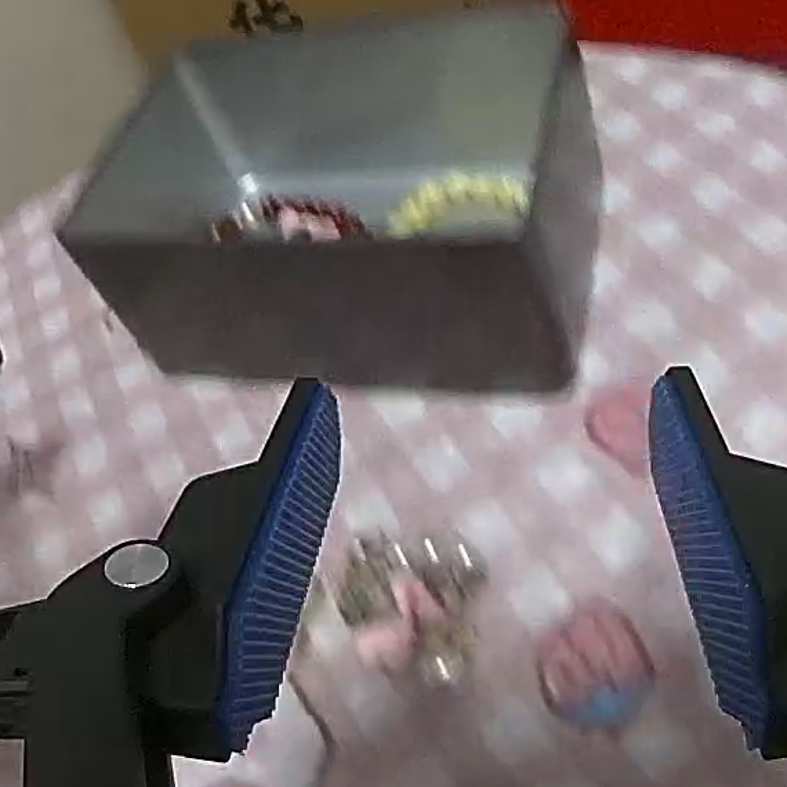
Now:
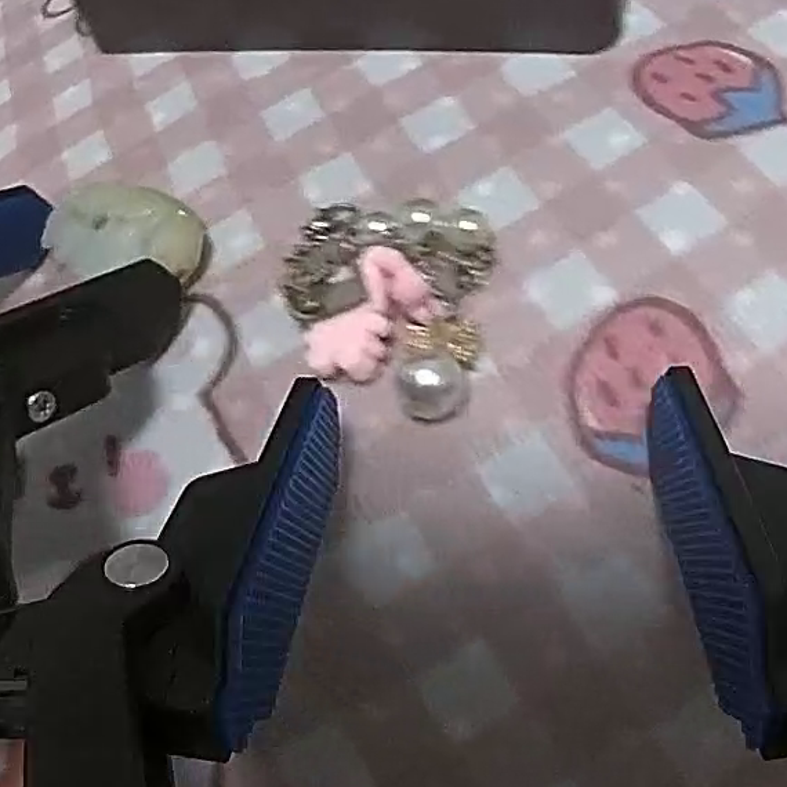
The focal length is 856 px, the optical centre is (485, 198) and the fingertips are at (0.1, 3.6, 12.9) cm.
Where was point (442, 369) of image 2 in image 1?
[452, 661]
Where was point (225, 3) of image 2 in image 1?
[268, 342]
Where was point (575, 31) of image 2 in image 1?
[543, 378]
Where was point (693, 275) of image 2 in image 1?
[627, 583]
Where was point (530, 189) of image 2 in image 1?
[511, 519]
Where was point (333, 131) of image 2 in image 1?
[364, 470]
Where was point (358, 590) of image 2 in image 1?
out of view
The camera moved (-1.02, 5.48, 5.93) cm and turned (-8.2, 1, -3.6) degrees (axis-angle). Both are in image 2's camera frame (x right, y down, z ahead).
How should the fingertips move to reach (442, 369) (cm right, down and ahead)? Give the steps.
Same point in image 1: (452, 661)
Lens distortion: too large to triangulate
Depth ≈ 14.1 cm
Right of the camera = (x - centre x) * depth / focal length = (442 - 485) * 14.1 / 856 = -0.7 cm
Down from the camera = (y - centre y) * depth / focal length = (369 - 198) * 14.1 / 856 = 2.8 cm
From the fingertips = (right, down, depth) - fingertips = (-0.7, 2.8, 14.1) - (0.1, 3.6, 12.9) = (-0.8, -0.8, 1.2) cm
Between the fingers? maybe
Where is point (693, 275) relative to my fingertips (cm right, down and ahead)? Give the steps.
Same point in image 1: (627, 583)
Lens distortion: too large to triangulate
Depth ≈ 14.4 cm
Right of the camera = (x - centre x) * depth / focal length = (693 - 485) * 14.4 / 856 = 3.5 cm
Down from the camera = (y - centre y) * depth / focal length = (275 - 198) * 14.4 / 856 = 1.3 cm
From the fingertips = (right, down, depth) - fingertips = (3.5, 1.3, 14.4) - (0.1, 3.6, 12.9) = (3.4, -2.3, 1.5) cm
Between the fingers? no
